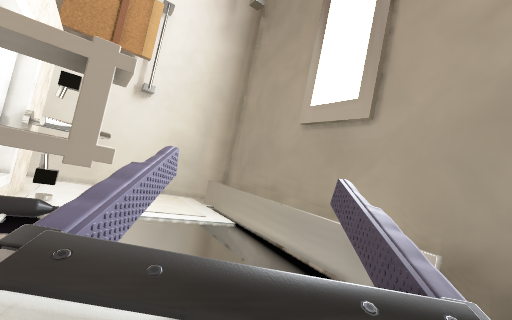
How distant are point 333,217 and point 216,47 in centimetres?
212.2

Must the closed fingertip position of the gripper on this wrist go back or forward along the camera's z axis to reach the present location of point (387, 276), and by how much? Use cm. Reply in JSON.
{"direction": "back", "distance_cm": 8.9}

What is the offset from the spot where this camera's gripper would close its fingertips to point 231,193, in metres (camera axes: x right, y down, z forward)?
(-0.191, 0.247, 1.777)

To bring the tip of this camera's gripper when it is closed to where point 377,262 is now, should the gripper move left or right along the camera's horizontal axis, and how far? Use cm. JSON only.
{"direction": "right", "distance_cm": 6.1}

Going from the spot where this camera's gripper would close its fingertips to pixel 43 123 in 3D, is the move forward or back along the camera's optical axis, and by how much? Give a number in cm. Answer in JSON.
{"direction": "forward", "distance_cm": 40.0}

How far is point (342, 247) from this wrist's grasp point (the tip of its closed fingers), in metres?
1.018

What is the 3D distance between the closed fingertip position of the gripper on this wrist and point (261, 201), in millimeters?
1451

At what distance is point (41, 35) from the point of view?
1.072ft

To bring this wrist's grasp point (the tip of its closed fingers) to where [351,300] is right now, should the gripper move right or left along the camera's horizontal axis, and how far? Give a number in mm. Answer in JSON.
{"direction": "right", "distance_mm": 26}

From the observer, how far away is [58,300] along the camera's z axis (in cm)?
5.5

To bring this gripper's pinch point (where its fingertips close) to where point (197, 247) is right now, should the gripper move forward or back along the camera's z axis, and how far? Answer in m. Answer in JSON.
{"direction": "forward", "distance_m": 0.873}

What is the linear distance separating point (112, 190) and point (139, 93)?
8.253 ft

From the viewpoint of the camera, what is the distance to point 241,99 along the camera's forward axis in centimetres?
291.0

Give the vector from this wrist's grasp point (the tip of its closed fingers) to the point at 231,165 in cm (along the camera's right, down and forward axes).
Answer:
(-27.3, 4.8, 263.0)

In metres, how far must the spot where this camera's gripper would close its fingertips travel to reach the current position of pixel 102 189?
0.114

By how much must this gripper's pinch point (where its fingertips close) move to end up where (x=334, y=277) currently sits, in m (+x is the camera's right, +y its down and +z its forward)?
(0.326, 0.476, 0.854)

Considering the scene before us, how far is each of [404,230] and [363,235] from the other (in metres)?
1.291

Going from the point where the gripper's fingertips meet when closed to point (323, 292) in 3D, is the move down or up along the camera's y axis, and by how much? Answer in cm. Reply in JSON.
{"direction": "down", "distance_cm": 2.3}

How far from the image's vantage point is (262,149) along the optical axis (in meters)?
2.388

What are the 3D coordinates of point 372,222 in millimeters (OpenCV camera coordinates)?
(65, 35, 143)
